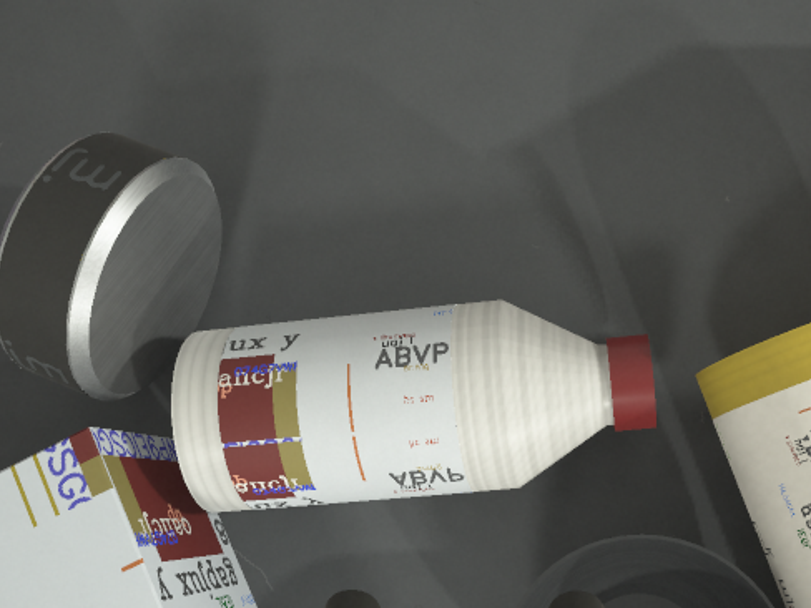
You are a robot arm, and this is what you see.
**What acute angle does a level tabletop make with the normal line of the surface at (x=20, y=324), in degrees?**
50

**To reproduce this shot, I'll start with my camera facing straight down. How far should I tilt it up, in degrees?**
16

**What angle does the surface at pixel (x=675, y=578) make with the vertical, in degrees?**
41

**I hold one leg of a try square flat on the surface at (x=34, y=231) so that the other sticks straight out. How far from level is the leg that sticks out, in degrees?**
89

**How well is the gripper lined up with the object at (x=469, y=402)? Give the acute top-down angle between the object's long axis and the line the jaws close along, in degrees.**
5

